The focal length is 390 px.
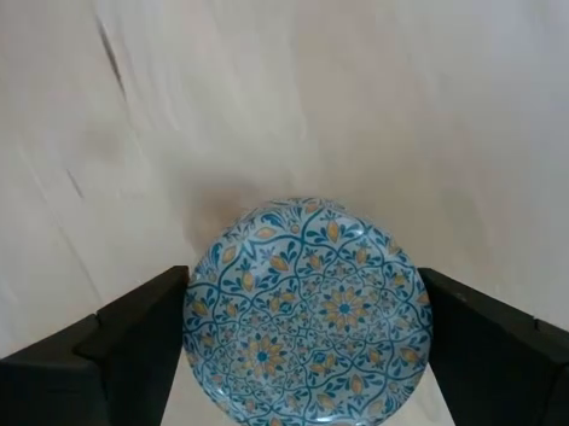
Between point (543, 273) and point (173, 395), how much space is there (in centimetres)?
16.0

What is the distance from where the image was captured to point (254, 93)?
0.150 meters

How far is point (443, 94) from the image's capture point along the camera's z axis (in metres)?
0.146

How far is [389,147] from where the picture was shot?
0.491 feet

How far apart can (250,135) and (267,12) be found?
0.046 metres

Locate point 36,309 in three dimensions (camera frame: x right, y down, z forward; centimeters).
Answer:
(-11.2, 4.4, 16.9)

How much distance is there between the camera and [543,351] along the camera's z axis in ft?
0.211

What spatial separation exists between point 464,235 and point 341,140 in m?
0.059

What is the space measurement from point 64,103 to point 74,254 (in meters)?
0.064

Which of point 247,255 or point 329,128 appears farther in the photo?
point 329,128

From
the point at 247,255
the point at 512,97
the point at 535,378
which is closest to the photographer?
the point at 535,378

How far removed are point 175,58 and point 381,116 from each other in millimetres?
82

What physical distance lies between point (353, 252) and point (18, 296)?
0.522 ft

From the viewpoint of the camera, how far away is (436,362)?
0.094m

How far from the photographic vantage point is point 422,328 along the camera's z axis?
0.093m

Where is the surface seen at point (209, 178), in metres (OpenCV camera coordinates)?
(-0.030, -0.014, 0.156)

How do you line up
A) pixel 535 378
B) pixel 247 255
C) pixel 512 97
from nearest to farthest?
1. pixel 535 378
2. pixel 247 255
3. pixel 512 97

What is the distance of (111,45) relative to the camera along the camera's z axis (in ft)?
0.496

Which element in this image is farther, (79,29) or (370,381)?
(79,29)

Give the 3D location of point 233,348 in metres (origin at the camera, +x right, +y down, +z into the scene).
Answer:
(-0.012, 0.032, 0.093)

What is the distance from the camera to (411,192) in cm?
15.1

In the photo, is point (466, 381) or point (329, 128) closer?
point (466, 381)

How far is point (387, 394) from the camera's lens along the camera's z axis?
9.4 centimetres
